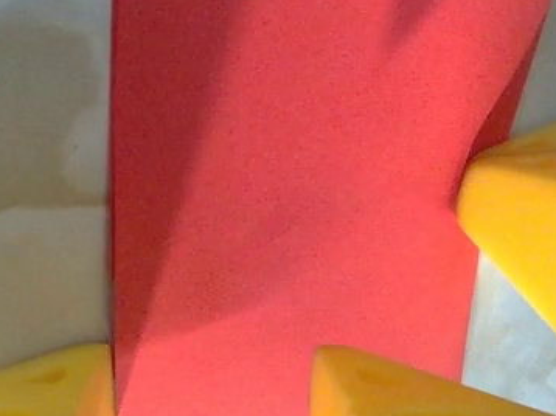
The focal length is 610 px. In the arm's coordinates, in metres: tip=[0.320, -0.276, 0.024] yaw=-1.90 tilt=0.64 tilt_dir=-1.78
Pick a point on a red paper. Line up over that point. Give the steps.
Red paper: at (311, 84)
Going straight down, the gripper lands at: (180, 343)
Error right in the picture ≈ 0.024 m
Error up in the picture ≈ 0.040 m
Picture right, in the arm's axes = (cos(yaw), sin(yaw)) = (cos(-1.90), sin(-1.90)) = (-0.323, -0.946)
Picture up, in the arm's axes = (-sin(yaw), cos(yaw)) = (0.946, -0.323)
Move = error right · picture right + error up · picture up = 0.024 · (-0.323, -0.946) + 0.040 · (0.946, -0.323) = (0.030, -0.036) m
New position = tip + move = (0.320, -0.276) + (0.030, -0.036) = (0.350, -0.312) m
Length of the move = √(0.030² + (-0.036)²) = 0.047 m
Lined up to begin with (within 0.02 m)? 0.047 ≥ 0.02, so no
